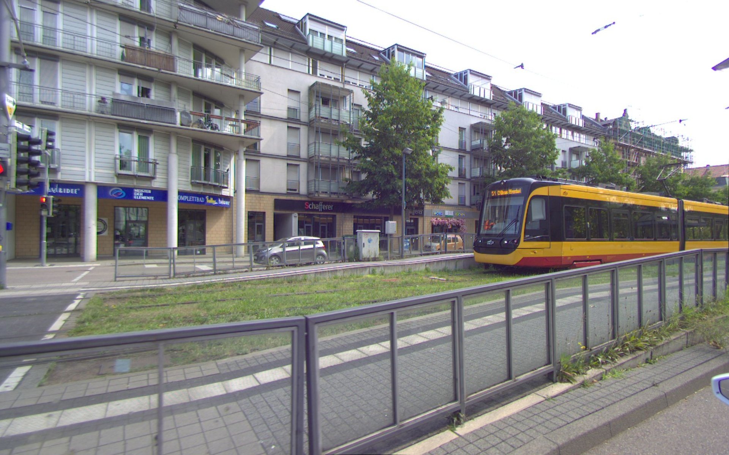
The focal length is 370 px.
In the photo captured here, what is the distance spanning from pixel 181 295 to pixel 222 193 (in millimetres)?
18813

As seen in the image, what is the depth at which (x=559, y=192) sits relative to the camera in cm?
1376

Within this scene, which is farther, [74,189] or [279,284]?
[74,189]

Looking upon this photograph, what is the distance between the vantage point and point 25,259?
17.4 metres

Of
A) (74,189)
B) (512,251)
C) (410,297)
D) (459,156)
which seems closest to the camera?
(410,297)

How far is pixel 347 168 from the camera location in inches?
1242

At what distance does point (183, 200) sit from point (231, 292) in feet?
61.8

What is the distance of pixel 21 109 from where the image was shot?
17.4 metres

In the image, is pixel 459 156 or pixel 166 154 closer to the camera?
pixel 166 154

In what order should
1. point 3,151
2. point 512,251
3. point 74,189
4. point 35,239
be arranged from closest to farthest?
1. point 3,151
2. point 512,251
3. point 74,189
4. point 35,239

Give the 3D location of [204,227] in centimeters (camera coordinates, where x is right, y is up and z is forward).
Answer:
(-1106, 16, 2547)

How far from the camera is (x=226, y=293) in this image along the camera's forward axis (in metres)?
8.43

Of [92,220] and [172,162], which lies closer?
[92,220]

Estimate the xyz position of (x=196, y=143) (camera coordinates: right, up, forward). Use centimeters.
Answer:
(-1055, 518, 2306)

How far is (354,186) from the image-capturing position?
88.3 feet

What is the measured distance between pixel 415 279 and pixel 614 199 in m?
10.7

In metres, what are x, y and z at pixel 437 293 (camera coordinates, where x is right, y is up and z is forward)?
(1.65, -1.43, 8.79)

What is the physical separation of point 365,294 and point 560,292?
3.95 metres

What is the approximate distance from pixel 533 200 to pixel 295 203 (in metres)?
19.3

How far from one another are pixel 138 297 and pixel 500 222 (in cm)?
1182

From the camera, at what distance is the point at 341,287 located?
916 cm

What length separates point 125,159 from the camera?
20.0m

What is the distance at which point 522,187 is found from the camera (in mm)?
13397
